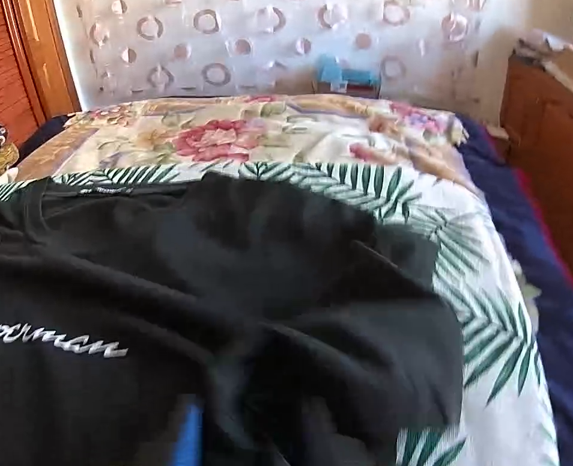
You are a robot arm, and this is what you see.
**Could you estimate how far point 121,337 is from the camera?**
0.18 meters.

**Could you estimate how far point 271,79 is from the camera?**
1.85 meters.

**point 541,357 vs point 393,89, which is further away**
Point 393,89.

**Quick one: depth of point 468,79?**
1.69 meters.

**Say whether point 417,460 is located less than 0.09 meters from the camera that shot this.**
Nope.

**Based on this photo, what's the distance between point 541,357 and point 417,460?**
0.43 meters.

